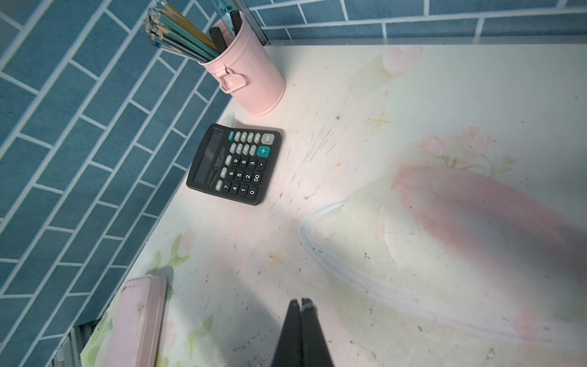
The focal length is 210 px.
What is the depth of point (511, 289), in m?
0.17
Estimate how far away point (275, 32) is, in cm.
45.7
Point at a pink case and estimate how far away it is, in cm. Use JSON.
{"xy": [139, 311], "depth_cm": 32.1}
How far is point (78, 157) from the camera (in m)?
0.36
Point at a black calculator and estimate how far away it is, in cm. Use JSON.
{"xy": [233, 164], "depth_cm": 34.2}
